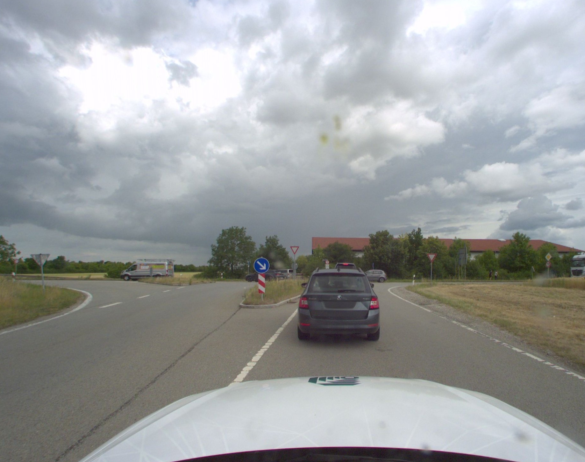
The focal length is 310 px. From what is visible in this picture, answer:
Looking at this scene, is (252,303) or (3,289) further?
(3,289)

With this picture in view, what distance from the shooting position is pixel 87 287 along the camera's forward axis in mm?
23554

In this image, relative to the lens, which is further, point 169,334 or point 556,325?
point 556,325

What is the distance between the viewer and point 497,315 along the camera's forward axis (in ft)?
31.0

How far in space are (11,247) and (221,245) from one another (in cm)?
3150

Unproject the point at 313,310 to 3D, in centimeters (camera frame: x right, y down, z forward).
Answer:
(39, 142, 551)

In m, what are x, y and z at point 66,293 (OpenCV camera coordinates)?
(-12.48, 3.53, 18.74)

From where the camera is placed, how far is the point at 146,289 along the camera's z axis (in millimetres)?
21005

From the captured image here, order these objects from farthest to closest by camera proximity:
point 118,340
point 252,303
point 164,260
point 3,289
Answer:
point 164,260
point 3,289
point 252,303
point 118,340

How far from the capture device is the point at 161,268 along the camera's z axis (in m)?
39.7

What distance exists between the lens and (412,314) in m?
9.40

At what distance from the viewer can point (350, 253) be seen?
2221 inches

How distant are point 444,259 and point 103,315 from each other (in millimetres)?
50528

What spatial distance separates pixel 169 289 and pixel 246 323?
47.0 ft

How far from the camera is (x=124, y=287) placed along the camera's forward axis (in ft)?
76.8

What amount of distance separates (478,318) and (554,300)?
9.78 meters

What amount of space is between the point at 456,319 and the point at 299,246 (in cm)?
1925

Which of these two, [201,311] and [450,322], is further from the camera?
[201,311]

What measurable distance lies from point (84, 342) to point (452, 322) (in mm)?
8594

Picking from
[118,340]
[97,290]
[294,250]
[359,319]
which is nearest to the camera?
[359,319]

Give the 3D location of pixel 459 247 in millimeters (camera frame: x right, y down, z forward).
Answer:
(30139, 2904, 52350)

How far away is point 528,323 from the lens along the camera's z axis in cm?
786

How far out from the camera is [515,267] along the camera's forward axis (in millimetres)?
49581
